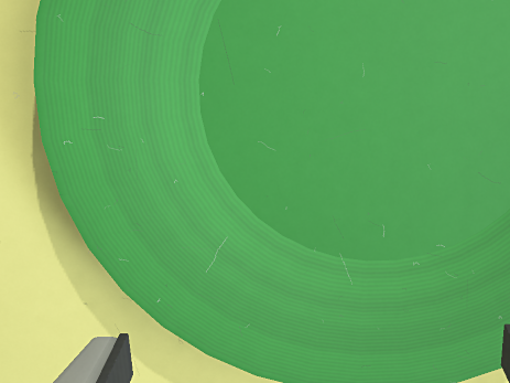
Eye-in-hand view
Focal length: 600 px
Before grasping the plate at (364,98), what lateral and vertical alignment move is needed, in millimeters?

21 mm right; 38 mm up.

how far to strafe and how far to raise or lower to aim at the point at (96,121)
Measure in millimeters.

83 mm left; 34 mm up.

By how much should the gripper move forward to bring its tips level with the plate, in millimeters?

109 mm.

What's the remaining forward stroke to the point at (96,121), in millimeters?

91 mm.

